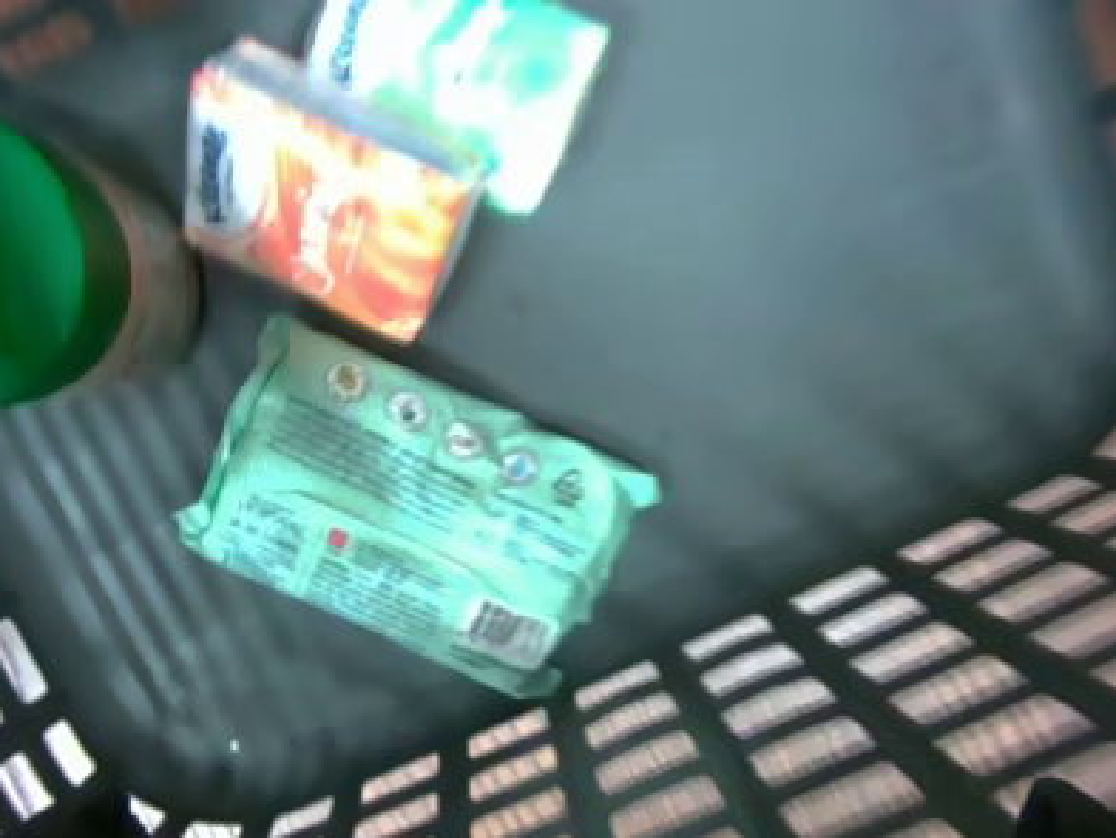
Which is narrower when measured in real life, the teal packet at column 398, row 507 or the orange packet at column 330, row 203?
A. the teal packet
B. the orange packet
B

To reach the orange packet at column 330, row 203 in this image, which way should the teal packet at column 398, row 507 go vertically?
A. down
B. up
B

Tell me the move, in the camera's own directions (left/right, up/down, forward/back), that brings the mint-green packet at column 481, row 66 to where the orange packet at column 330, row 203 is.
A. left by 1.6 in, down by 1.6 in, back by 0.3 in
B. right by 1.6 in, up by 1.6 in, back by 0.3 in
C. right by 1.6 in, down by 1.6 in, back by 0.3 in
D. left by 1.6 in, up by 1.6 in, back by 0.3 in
A

